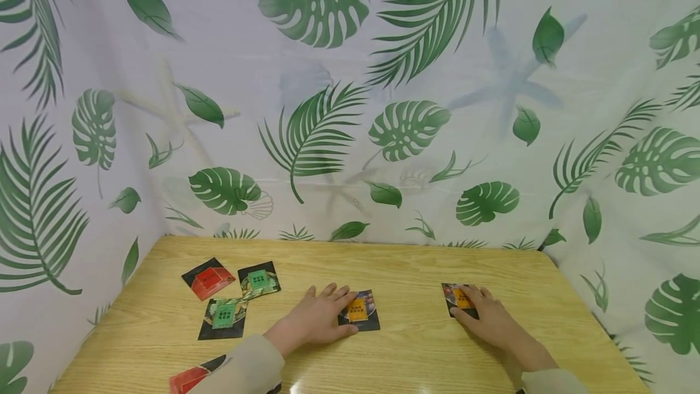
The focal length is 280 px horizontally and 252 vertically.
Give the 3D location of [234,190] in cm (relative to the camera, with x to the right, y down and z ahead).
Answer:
(-23.0, -1.3, 61.3)

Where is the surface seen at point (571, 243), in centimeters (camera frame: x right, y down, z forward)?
(54.0, 12.3, 66.2)

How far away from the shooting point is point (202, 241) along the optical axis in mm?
710

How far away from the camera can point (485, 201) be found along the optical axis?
2.078 feet

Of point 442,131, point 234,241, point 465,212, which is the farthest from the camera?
point 234,241

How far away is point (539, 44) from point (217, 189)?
641mm

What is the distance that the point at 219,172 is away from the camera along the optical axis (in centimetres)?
58.1

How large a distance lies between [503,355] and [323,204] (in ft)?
1.561

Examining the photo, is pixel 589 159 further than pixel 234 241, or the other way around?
pixel 234 241

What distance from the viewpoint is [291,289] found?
609mm

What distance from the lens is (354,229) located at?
2.321 feet

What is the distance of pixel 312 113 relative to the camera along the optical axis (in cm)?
49.8

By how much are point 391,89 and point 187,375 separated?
61.8 centimetres

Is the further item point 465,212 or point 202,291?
point 465,212

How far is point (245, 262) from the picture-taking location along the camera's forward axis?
660 mm

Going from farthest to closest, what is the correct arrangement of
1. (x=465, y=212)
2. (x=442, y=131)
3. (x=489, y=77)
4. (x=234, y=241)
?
(x=234, y=241), (x=465, y=212), (x=442, y=131), (x=489, y=77)

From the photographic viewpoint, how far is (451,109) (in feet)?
1.641

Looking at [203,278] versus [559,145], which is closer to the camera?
[559,145]

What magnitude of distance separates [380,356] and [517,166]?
48.7 cm

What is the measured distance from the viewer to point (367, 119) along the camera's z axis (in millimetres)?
502

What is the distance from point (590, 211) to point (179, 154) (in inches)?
34.09

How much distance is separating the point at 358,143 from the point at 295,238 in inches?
13.18

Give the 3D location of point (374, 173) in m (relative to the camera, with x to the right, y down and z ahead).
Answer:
(0.069, -0.053, 0.586)
